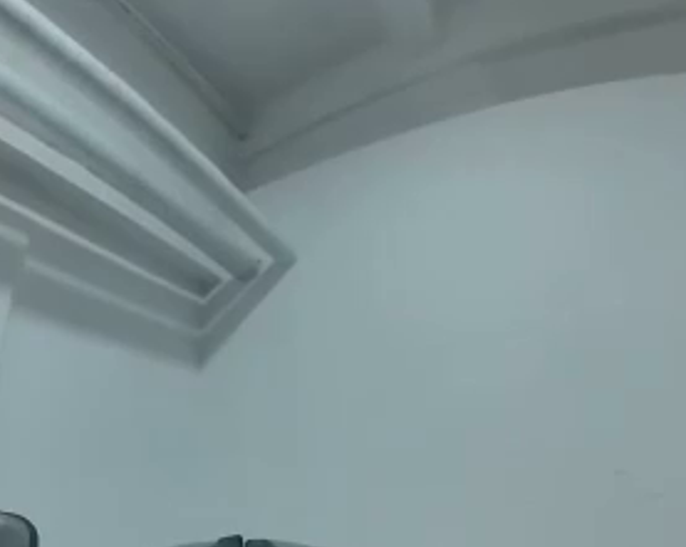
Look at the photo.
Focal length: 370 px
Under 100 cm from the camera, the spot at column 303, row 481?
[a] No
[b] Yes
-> a
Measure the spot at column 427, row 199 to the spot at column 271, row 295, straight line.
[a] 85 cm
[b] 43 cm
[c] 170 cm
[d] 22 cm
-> a
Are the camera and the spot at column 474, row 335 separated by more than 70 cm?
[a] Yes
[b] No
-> a
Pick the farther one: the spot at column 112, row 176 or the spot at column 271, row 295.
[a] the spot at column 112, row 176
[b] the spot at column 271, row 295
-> b
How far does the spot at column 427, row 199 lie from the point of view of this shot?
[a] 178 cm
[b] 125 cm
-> a
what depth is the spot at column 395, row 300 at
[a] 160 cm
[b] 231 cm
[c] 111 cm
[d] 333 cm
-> a
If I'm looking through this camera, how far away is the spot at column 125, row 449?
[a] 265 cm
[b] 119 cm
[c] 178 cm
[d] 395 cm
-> b
